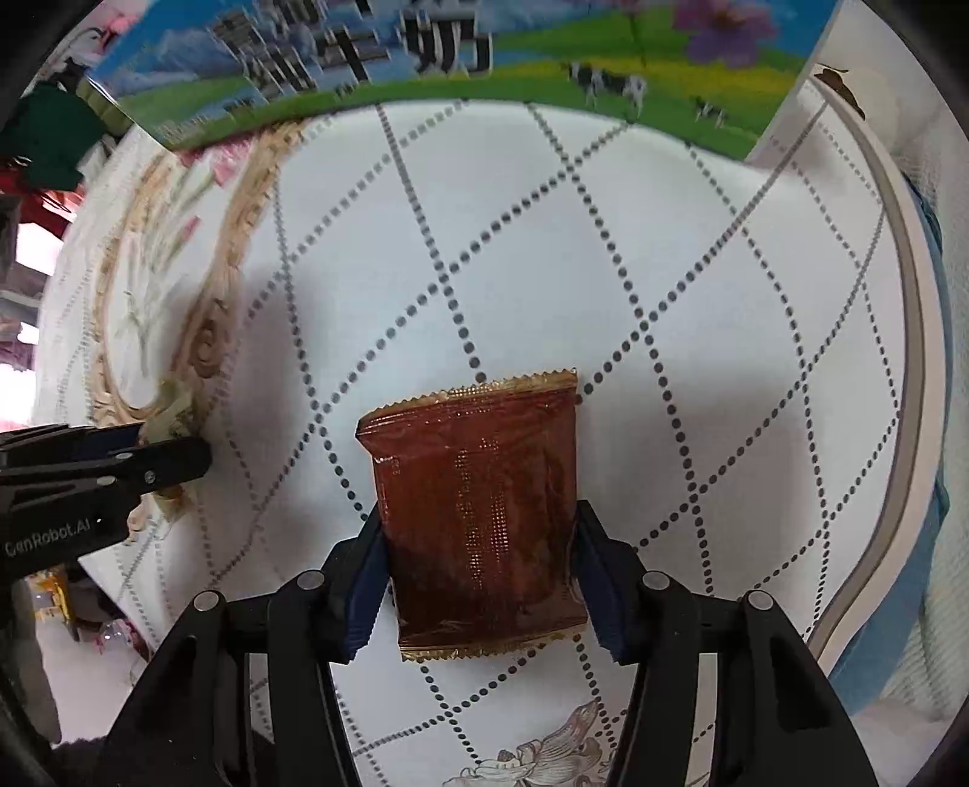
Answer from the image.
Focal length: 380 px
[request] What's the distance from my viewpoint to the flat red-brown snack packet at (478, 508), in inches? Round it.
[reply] 4 inches or so.
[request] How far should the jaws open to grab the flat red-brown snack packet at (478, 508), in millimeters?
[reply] Probably around 53 millimeters.
